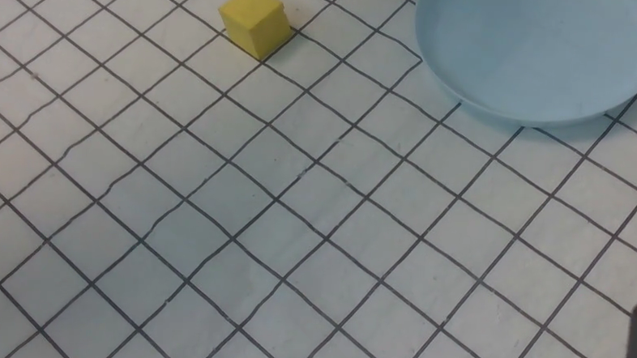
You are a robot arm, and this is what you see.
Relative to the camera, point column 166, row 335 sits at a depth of 0.469m.
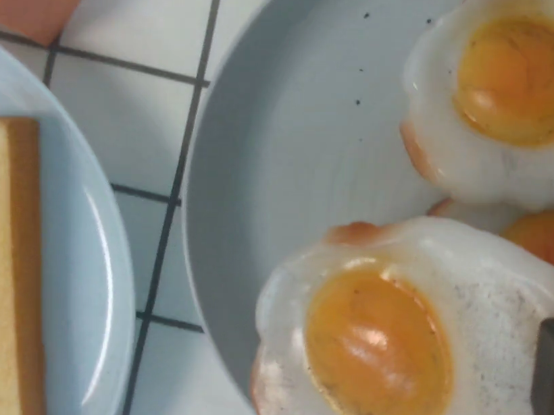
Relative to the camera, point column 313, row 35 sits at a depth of 0.196m.
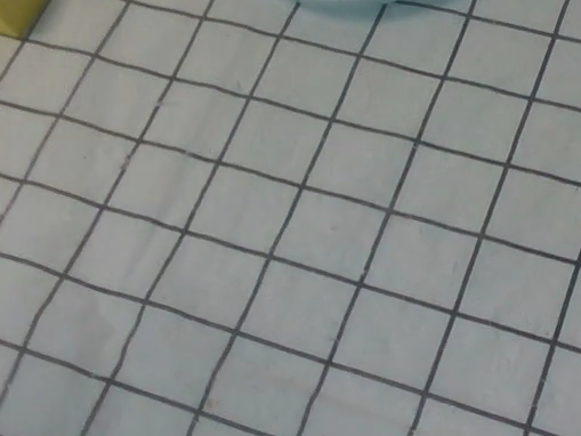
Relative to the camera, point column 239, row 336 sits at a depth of 0.504m.
